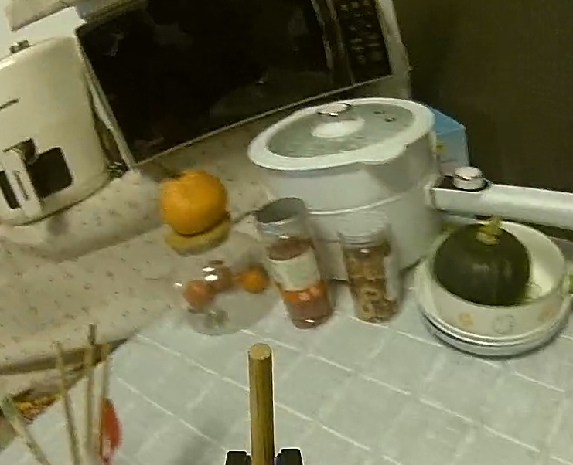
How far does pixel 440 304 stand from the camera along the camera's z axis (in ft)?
1.475

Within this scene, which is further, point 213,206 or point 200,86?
point 200,86

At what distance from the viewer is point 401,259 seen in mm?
567

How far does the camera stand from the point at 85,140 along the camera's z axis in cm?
74.8

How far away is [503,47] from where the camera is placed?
708 millimetres

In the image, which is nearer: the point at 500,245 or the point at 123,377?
the point at 500,245

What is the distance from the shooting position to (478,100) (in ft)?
2.770

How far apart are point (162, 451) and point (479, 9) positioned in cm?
82.6

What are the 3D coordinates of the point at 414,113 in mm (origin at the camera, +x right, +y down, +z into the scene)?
(159, -156, 576)

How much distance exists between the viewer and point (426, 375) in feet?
1.460

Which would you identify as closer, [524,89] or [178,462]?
[178,462]

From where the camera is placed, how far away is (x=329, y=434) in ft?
1.364

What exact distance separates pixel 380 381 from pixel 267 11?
1.752 ft

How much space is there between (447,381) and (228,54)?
0.530 metres

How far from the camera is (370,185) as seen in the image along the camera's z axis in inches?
20.26

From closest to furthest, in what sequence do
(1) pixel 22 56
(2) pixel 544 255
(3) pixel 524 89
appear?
1. (2) pixel 544 255
2. (1) pixel 22 56
3. (3) pixel 524 89

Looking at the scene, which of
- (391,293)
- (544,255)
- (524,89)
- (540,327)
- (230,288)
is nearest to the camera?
(540,327)

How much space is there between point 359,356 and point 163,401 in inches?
9.03

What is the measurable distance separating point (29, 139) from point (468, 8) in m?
0.769

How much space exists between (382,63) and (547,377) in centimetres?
54.5

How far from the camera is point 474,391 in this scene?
1.357 feet

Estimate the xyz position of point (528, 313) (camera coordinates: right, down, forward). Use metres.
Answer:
(0.226, 0.066, 0.400)

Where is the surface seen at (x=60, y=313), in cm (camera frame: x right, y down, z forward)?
(-40.7, 13.2, 78.1)
